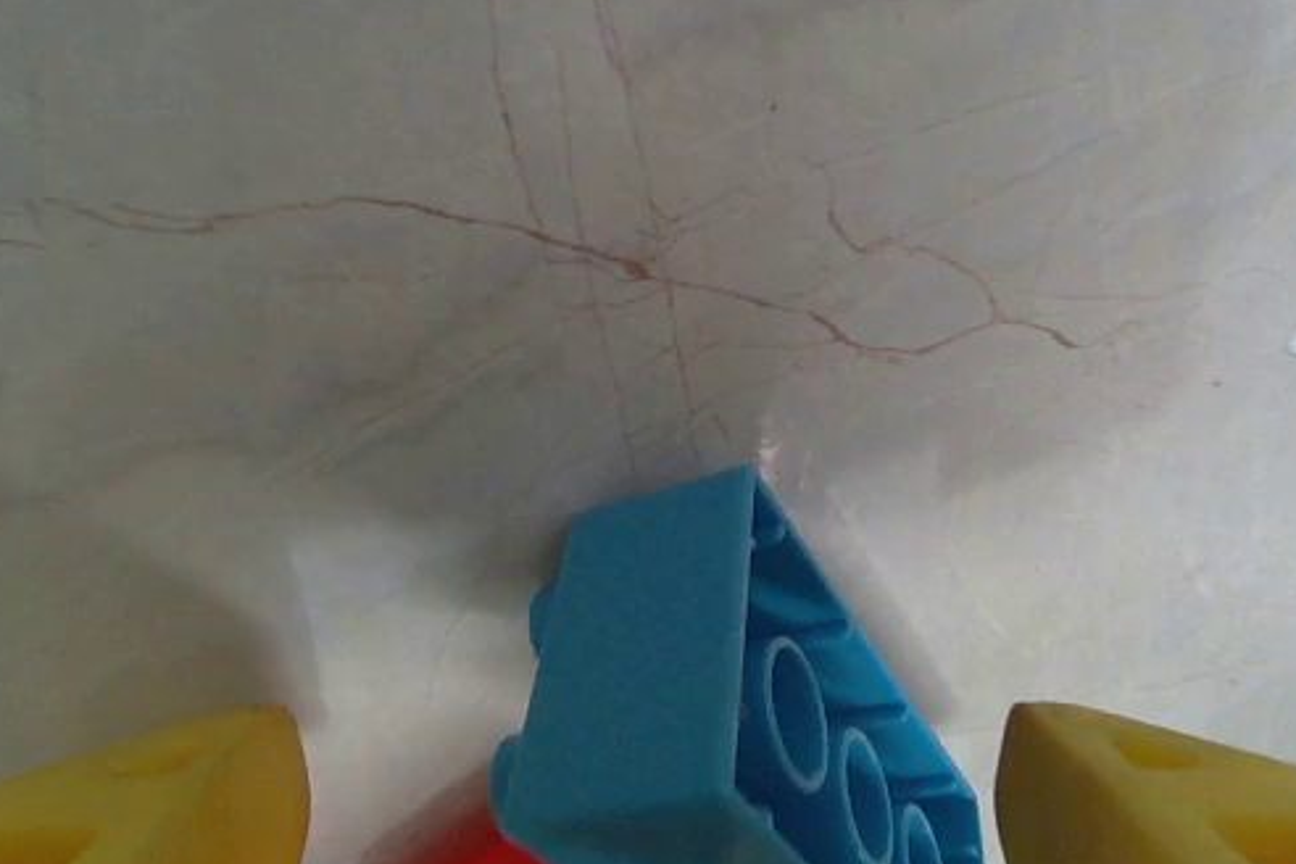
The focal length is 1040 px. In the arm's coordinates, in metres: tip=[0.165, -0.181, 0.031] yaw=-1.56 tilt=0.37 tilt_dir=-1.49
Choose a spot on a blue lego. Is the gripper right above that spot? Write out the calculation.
Blue lego: at (723, 767)
Spot straight below the gripper: (649, 760)
Gap right in the picture ≈ -0.001 m
Gap up in the picture ≈ 0.016 m
Picture right, in the arm's axes = (cos(yaw), sin(yaw)) = (cos(-1.56), sin(-1.56)) = (0.011, -1.000)
Picture up, in the arm's axes = (-sin(yaw), cos(yaw)) = (1.000, 0.011)
Move = gap right × picture right + gap up × picture up = -0.001 × (0.011, -1.000) + 0.016 × (1.000, 0.011) = (0.016, 0.001) m
New position = tip + move = (0.165, -0.181) + (0.016, 0.001) = (0.181, -0.180) m
Length of the move = √(0.016² + 0.001²) = 0.016 m
Lined up (within 0.02 m)? 0.016 < 0.02, so yes
